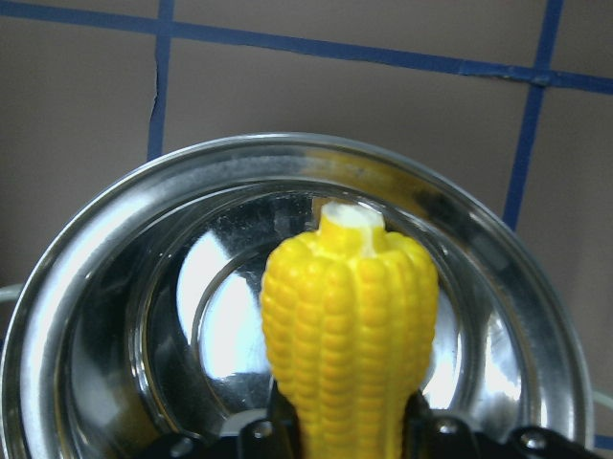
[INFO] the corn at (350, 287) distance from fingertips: 6.6 cm.
